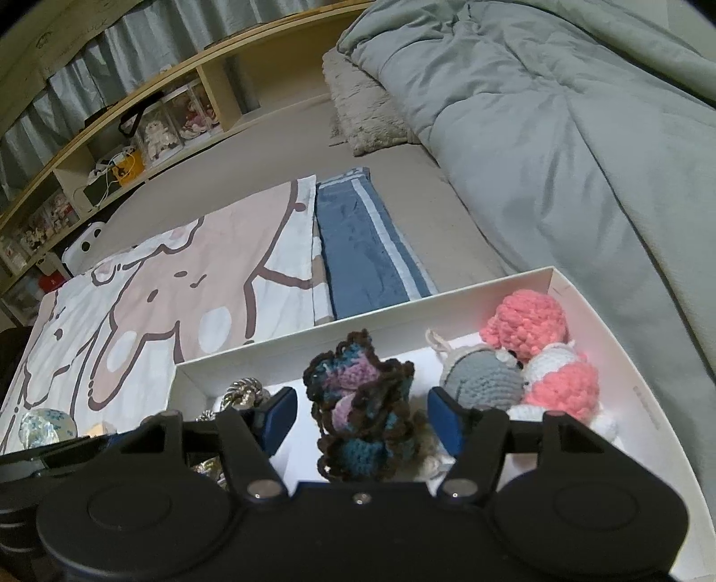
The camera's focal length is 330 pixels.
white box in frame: Yep
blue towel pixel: (362, 250)
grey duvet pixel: (559, 134)
